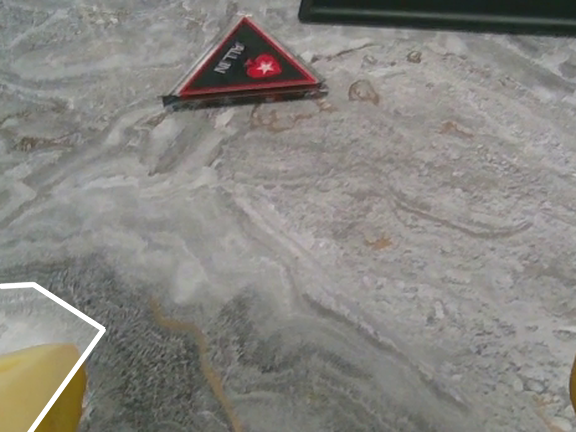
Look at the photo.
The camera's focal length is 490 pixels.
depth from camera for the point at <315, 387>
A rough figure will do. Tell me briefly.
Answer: That's 0.15 m.
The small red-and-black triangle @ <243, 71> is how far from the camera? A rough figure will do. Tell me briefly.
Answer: It's roughly 0.21 m from the lens.
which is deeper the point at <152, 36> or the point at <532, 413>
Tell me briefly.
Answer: The point at <152, 36> is further away.
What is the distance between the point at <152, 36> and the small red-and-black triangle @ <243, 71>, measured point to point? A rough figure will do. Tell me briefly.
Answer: That's roughly 0.06 m.
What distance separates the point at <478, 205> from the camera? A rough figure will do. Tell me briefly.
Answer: It's 0.17 m away.
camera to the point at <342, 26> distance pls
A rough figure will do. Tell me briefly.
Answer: Its depth is about 0.24 m.
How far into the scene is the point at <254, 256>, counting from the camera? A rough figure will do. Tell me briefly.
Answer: I'd say 0.17 m.
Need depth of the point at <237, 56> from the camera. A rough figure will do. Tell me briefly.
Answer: Close to 0.22 m.
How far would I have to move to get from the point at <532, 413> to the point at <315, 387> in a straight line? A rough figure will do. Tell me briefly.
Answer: Straight line: 0.06 m.
